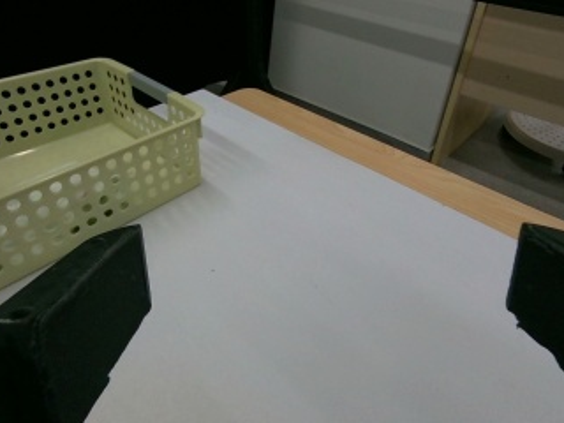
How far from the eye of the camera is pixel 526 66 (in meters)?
1.132

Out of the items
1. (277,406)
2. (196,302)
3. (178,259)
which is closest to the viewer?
(277,406)

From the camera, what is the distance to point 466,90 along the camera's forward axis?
128.9cm

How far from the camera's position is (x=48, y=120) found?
45.2 centimetres

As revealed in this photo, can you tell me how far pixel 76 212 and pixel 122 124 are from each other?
0.684ft

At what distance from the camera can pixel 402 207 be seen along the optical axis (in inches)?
15.17

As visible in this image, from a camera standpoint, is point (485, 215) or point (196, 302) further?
point (485, 215)

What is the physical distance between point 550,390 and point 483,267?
107 millimetres

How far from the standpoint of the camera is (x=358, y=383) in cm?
24.8

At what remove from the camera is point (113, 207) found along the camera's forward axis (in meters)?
0.342

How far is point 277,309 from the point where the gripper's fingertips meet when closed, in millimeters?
193

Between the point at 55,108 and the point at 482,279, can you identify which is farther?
the point at 55,108

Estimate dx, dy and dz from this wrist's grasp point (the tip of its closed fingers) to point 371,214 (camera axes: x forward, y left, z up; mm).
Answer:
(265, -76, 4)

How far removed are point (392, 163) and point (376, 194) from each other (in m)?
0.102

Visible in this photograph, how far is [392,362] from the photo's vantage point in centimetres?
25.9

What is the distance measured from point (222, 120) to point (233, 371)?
35.6 centimetres

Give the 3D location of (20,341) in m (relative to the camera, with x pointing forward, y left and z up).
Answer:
(0.057, 0.038, -0.019)

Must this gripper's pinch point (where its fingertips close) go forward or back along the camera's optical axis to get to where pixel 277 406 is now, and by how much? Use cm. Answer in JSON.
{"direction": "forward", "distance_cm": 12.5}

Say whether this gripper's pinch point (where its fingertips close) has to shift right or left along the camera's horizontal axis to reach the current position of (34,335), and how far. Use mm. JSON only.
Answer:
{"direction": "left", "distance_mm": 48}

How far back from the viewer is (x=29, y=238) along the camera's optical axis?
11.89 inches

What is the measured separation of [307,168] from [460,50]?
1.072 meters

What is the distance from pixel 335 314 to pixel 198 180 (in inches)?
8.07

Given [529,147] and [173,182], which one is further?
[529,147]

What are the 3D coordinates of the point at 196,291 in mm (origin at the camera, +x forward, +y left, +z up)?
(305, 67, -63)

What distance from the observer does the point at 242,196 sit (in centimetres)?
39.7

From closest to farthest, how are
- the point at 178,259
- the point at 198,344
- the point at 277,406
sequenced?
1. the point at 277,406
2. the point at 198,344
3. the point at 178,259

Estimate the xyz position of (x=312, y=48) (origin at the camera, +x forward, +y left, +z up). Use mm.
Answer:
(1572, -128, 672)
